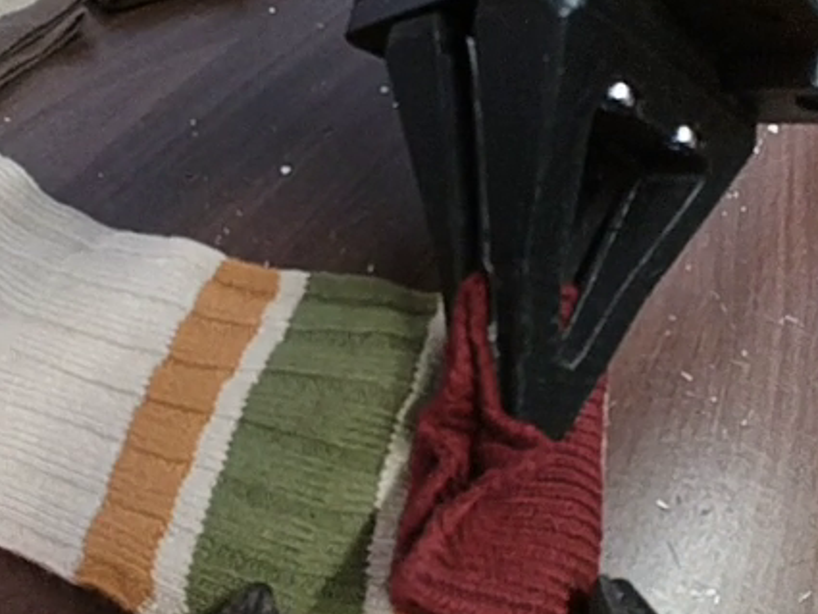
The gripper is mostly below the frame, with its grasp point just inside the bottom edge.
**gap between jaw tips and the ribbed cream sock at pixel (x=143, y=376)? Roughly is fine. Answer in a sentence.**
That's about 3 inches.

